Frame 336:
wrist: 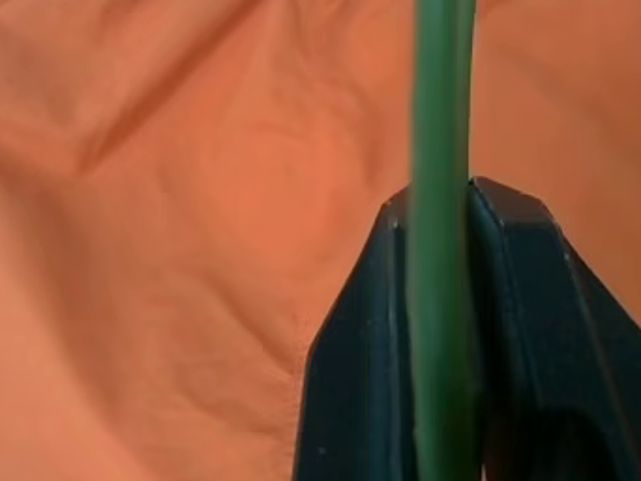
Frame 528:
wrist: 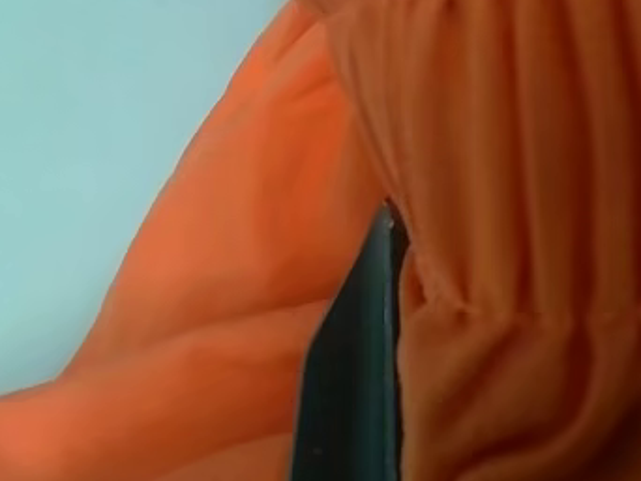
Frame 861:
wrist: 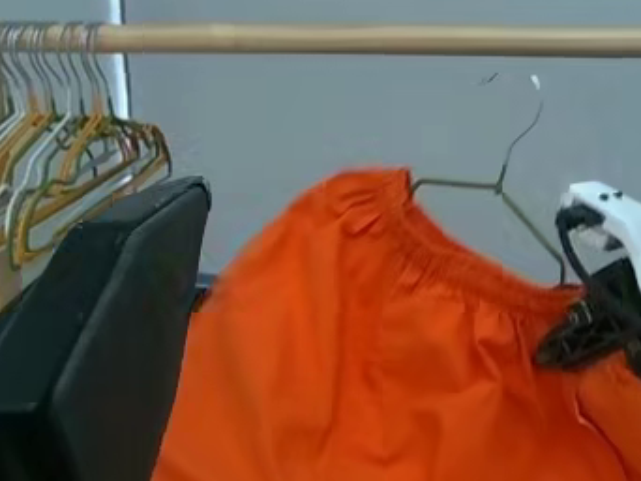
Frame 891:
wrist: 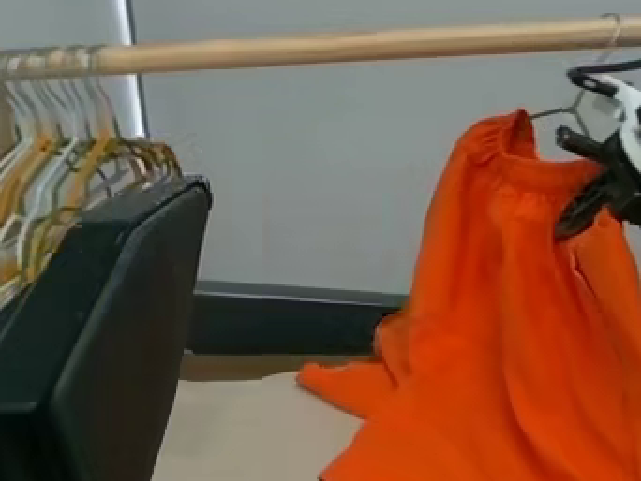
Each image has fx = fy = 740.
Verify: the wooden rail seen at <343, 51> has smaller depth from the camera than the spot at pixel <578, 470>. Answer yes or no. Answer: no
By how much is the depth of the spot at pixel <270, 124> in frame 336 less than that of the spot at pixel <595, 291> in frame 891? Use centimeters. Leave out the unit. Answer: 31.1
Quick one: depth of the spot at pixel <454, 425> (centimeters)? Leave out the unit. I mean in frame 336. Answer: 6.8
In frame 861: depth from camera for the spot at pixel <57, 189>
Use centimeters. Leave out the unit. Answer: 64.7
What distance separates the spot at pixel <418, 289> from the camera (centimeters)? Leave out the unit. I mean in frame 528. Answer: 7.6
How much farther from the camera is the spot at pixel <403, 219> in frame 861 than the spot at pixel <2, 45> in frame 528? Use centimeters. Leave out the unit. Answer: 25.8
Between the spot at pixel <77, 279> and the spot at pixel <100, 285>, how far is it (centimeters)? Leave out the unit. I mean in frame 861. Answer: 0.3
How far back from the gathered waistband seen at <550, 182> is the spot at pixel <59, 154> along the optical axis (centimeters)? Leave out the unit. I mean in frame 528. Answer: 18.6
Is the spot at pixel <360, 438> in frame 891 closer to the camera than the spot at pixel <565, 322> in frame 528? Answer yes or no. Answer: no
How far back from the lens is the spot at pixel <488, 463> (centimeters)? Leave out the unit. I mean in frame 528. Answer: 6.9
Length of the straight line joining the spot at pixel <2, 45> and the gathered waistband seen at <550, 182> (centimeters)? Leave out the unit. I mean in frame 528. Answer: 25.5
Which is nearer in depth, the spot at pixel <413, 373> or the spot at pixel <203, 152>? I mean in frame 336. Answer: spot at pixel <413, 373>
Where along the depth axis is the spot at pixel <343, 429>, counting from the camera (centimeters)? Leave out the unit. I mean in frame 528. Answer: 7.1
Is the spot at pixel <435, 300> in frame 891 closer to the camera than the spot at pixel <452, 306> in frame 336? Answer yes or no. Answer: no
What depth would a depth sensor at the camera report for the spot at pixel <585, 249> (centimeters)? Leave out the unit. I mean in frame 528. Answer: 6.8
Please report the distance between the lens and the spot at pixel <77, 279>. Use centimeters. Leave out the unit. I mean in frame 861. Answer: 7.5
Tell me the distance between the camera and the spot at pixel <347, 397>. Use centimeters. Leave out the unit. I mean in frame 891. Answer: 66.1
